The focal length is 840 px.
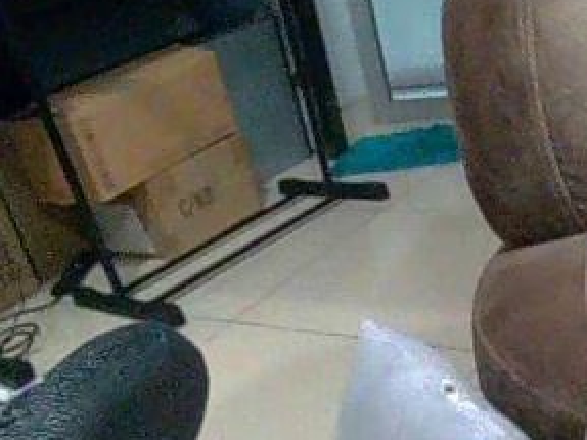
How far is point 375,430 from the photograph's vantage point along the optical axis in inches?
22.28

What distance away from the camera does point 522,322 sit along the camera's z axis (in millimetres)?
595

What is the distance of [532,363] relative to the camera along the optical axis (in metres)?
0.560

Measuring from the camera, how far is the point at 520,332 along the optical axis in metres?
0.589
